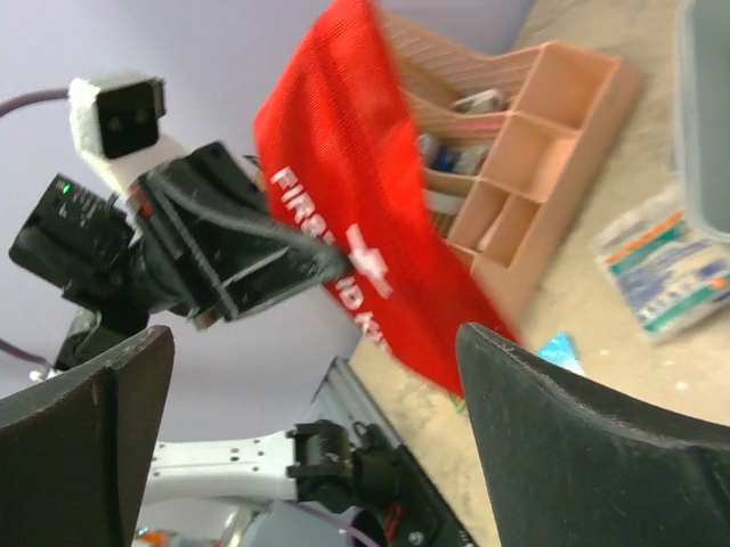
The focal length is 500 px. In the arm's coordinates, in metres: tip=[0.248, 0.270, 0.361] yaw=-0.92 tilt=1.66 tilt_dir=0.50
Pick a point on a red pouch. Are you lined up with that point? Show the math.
Red pouch: at (335, 131)
Where the gripper would land if lowered vertically: right of the image
Error right in the image ≈ 0.020 m, after correcting for the viewing angle (in raw pixels, the point is left of the landing spot)
Error up in the image ≈ 0.099 m
Image right, in the arm's axes = (cos(yaw), sin(yaw)) = (cos(-0.92), sin(-0.92)) = (0.606, -0.796)
Image up, in the arm's axes = (-sin(yaw), cos(yaw)) = (0.796, 0.606)
Move = error right · image right + error up · image up = 0.020 · (0.606, -0.796) + 0.099 · (0.796, 0.606) = (0.091, 0.044) m
Goal = tip + move = (0.248, 0.270) + (0.091, 0.044) = (0.339, 0.314) m
Distance to move = √(0.091² + 0.044²) = 0.101 m
Lined up (within 0.02 m)? 0.101 ≥ 0.02, so no
